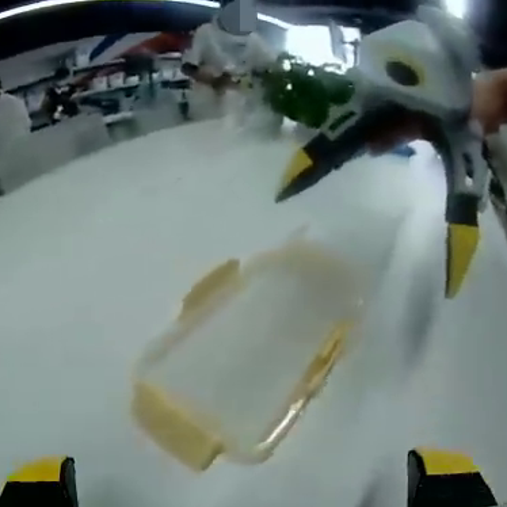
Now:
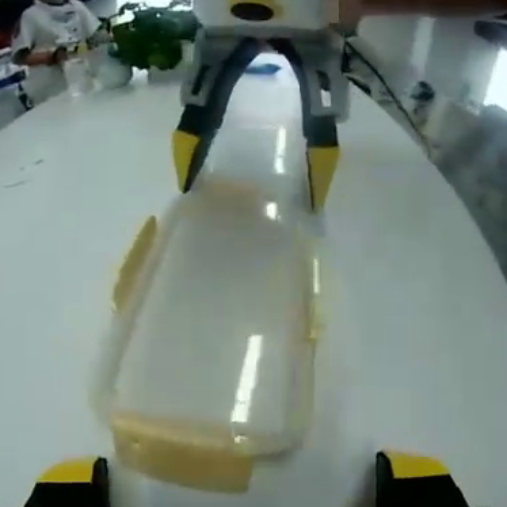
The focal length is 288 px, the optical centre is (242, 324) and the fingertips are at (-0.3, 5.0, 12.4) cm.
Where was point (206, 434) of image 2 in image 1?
[196, 417]
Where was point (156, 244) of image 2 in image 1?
[234, 281]
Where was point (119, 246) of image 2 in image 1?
[203, 269]
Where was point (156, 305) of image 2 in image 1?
[214, 326]
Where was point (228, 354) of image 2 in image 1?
[247, 374]
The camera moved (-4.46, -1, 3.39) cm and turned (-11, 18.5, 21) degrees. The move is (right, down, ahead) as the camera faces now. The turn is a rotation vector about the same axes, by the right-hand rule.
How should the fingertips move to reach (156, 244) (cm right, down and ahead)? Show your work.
Match in image 1: (234, 281)
Lens distortion: too large to triangulate
Depth by eye ~ 18.9 cm
Right of the camera ~ -6.0 cm
Down from the camera ~ -5.5 cm
From the fingertips = (right, down, depth) - fingertips = (-6.0, -5.5, 18.9) - (-0.3, 5.0, 12.4) = (-5.7, -10.5, 6.5) cm
Between the fingers? no
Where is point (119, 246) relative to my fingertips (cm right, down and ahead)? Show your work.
Match in image 1: (203, 269)
Lens distortion: too large to triangulate
Depth by eye ~ 18.9 cm
Right of the camera ~ -8.9 cm
Down from the camera ~ -5.6 cm
From the fingertips = (right, down, depth) - fingertips = (-8.9, -5.6, 18.9) - (-0.3, 5.0, 12.4) = (-8.6, -10.6, 6.5) cm
Between the fingers? no
